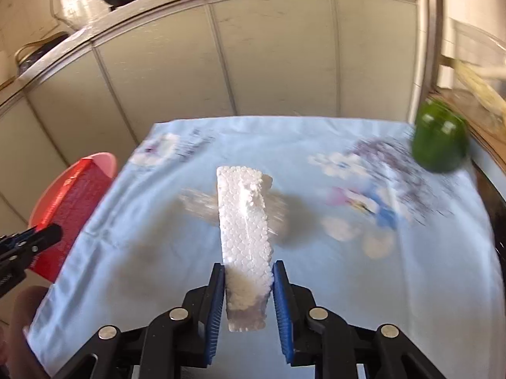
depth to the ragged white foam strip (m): 0.14
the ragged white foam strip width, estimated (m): 0.03
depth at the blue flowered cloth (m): 0.20
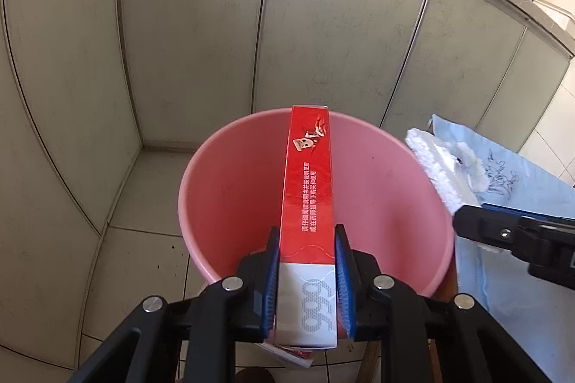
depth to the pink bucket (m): 0.28
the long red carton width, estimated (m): 0.02
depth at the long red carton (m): 0.10
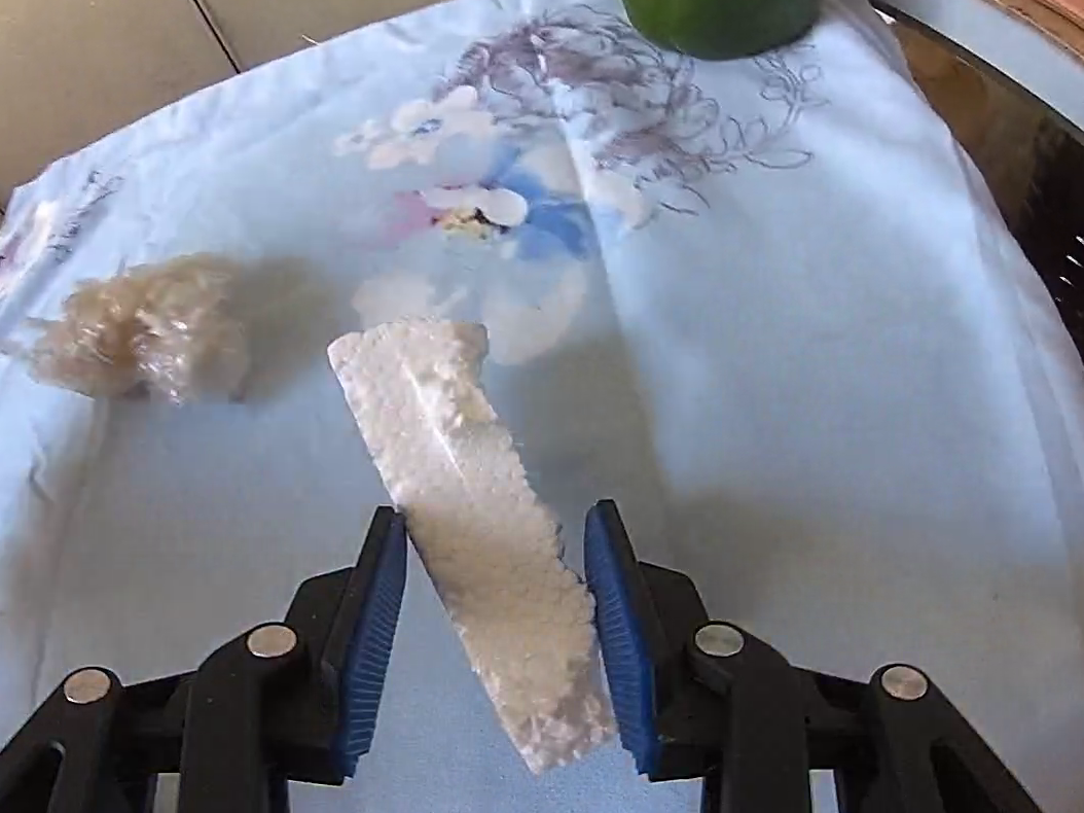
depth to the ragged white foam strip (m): 0.12
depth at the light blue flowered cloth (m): 0.16
